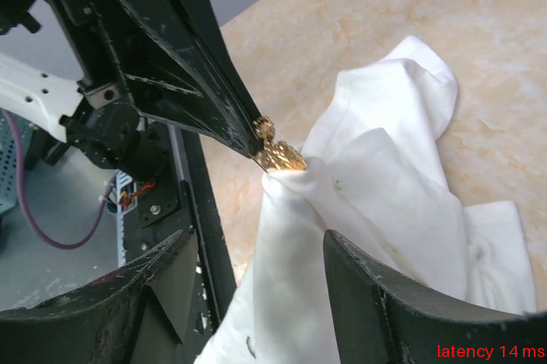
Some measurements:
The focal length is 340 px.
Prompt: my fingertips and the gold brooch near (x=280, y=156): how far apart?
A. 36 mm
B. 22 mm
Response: A

